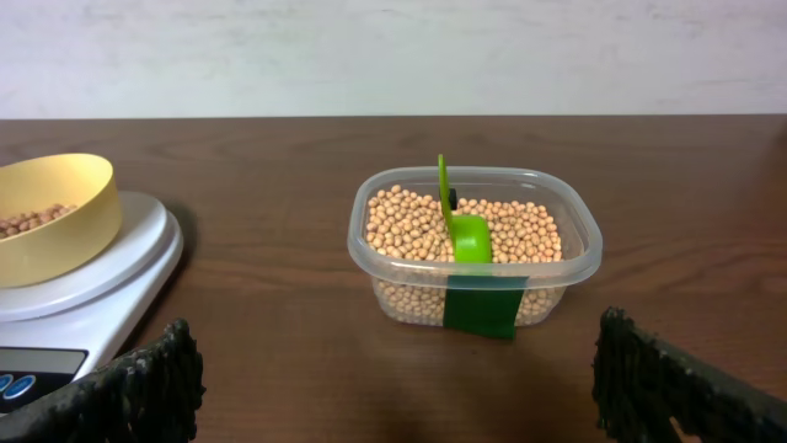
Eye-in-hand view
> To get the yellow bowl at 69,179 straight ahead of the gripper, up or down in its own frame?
down
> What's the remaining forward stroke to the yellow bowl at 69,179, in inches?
9.2 inches
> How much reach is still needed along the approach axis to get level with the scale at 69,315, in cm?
14.1 centimetres
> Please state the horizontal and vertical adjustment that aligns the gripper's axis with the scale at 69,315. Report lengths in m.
0.216 metres left; 0.098 metres down
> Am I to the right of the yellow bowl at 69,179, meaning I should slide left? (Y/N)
Y
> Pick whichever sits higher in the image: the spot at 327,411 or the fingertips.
the fingertips
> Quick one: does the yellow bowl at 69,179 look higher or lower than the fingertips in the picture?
higher
